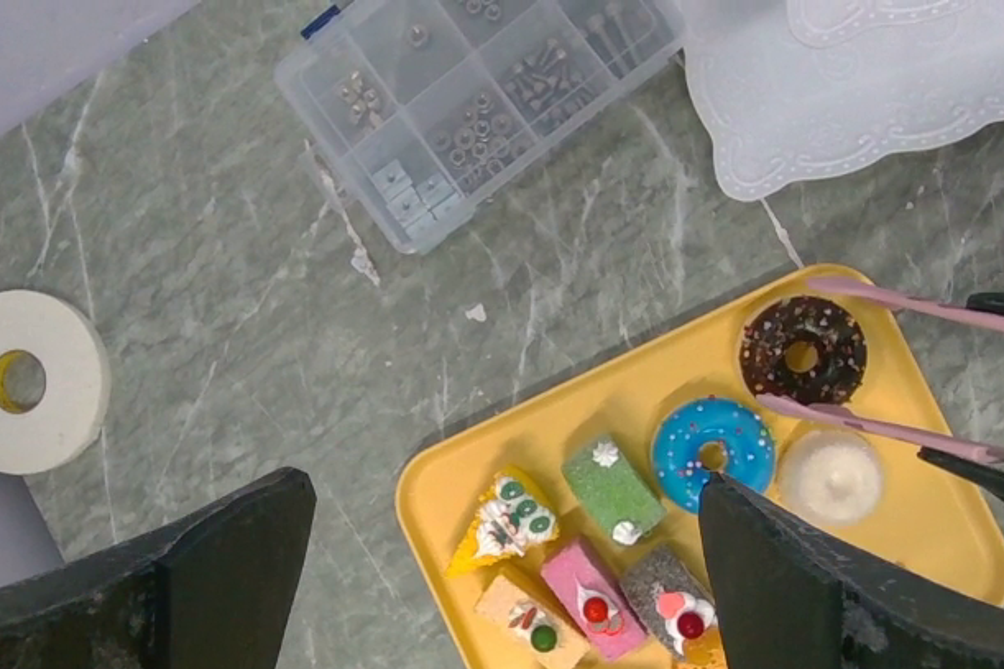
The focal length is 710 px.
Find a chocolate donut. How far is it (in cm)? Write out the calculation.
Position in the image: (805, 319)
Edges: (744, 337), (865, 362)
Span in the image = √((865 - 744)² + (362 - 337)²) = 124 px
Actual span ≈ 6.5 cm
Depth = focal length × actual span / span in the image = 710 × 6.5 / 124 = 37.2 cm
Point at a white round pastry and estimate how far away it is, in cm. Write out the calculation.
Position in the image: (830, 469)
Edges: (779, 479), (883, 479)
Span in the image = 883 - 779 = 104 px
Actual span ≈ 5.4 cm
Depth = focal length × actual span / span in the image = 710 × 5.4 / 104 = 36.9 cm
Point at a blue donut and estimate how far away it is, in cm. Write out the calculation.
Position in the image: (713, 419)
Edges: (654, 470), (768, 432)
Span in the image = √((768 - 654)² + (470 - 432)²) = 120 px
Actual span ≈ 6.5 cm
Depth = focal length × actual span / span in the image = 710 × 6.5 / 120 = 38.5 cm
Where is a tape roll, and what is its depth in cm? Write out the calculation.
Position in the image: (22, 436)
Edges: (23, 291), (23, 474)
Span in the image = 474 - 291 = 183 px
Actual span ≈ 12.0 cm
Depth = focal length × actual span / span in the image = 710 × 12.0 / 183 = 46.6 cm
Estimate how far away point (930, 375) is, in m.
0.41
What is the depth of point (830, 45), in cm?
40.8
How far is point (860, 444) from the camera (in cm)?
38.8
